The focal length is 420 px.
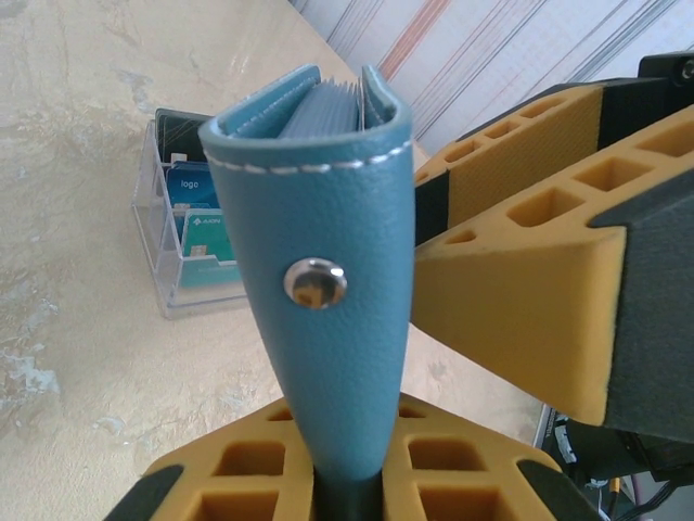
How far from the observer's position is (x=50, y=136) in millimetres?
303

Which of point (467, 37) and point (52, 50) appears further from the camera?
point (467, 37)

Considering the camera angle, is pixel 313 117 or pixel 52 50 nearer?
pixel 313 117

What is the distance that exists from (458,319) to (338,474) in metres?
0.034

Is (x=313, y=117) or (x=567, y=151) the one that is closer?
(x=313, y=117)

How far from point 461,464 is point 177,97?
0.423m

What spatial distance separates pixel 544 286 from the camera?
0.064 m

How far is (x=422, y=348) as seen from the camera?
402mm

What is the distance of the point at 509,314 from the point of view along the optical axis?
70mm

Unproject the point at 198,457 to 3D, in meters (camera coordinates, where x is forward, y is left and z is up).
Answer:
(0.066, 0.023, -0.032)

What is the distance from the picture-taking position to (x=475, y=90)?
25.54 inches

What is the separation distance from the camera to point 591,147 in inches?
4.31

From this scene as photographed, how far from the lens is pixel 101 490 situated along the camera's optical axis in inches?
8.27

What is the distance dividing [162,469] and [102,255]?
9.99 inches

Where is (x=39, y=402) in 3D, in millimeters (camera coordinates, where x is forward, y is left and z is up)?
(216, 156, -74)

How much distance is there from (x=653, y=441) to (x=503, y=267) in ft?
1.289

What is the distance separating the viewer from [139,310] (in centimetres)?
27.1

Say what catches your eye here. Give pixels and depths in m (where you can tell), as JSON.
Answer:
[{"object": "clear plastic box", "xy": [164, 287]}, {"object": "card holder", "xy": [326, 327], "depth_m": 0.047}]
